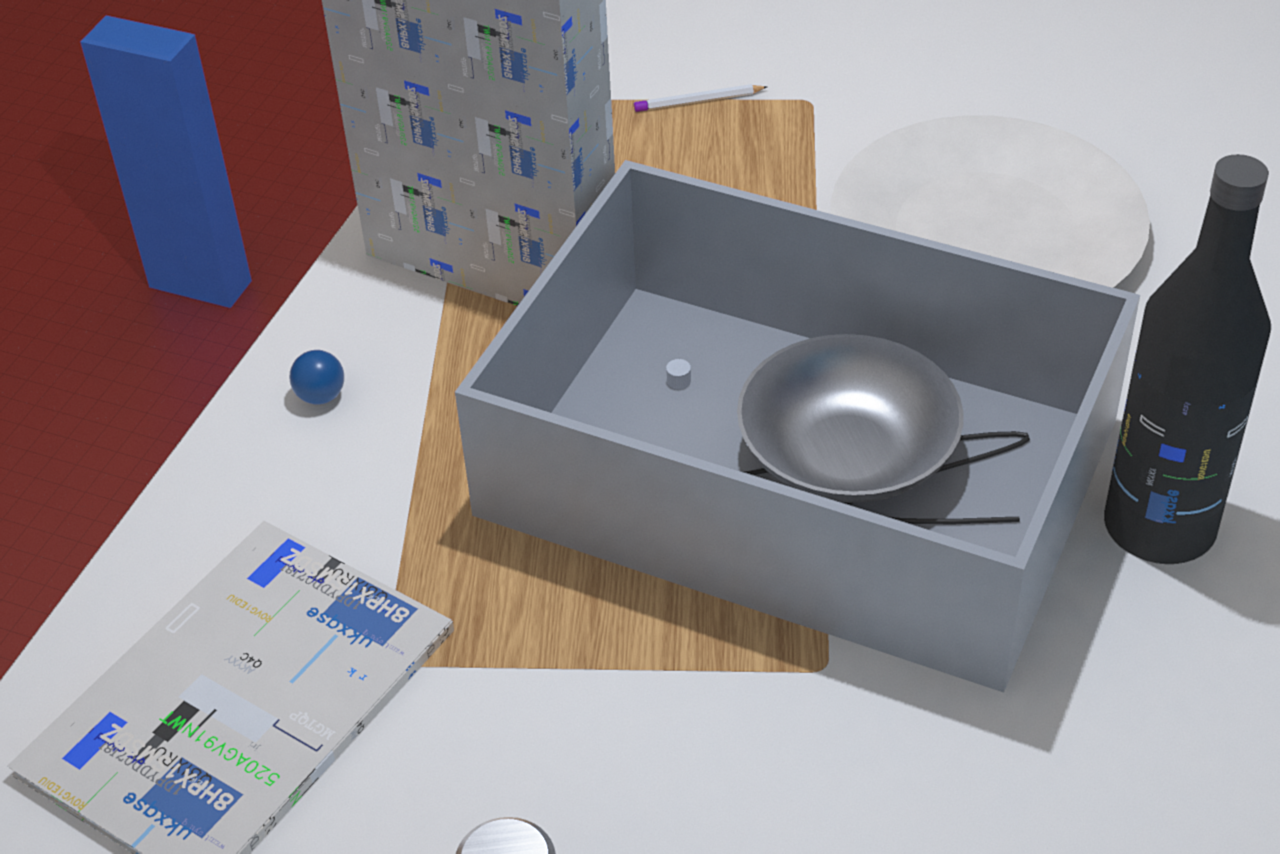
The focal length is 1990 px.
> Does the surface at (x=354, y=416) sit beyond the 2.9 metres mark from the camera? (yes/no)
No.
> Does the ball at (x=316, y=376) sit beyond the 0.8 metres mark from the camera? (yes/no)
Yes.
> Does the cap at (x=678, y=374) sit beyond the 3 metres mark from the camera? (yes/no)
No.
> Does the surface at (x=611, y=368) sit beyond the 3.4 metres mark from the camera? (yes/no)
No.
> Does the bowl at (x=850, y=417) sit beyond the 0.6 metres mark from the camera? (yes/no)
Yes.
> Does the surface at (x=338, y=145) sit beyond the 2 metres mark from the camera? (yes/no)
Yes.
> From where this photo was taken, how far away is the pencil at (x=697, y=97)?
1.69 metres.
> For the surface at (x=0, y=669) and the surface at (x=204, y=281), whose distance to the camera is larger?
The surface at (x=204, y=281).
